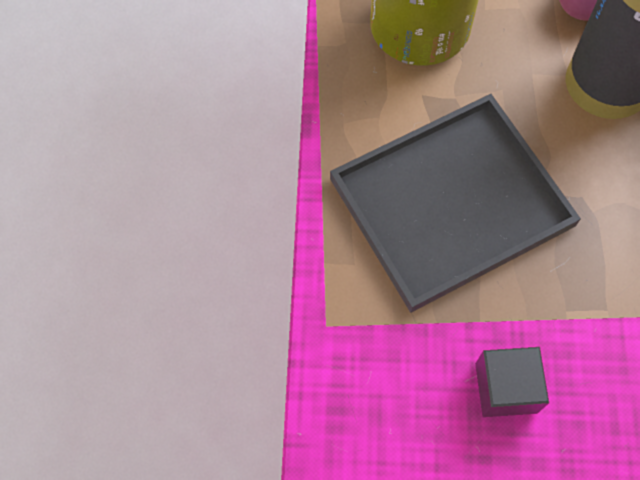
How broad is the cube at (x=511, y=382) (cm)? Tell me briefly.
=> For the cube at (x=511, y=382), the width is 3.6 centimeters.
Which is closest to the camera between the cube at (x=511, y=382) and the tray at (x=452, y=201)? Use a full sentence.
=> Between the cube at (x=511, y=382) and the tray at (x=452, y=201), the one more in the foreground is the cube.
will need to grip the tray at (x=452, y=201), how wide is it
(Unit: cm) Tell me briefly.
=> The estimated width of the tray at (x=452, y=201) is 11.6 centimeters.
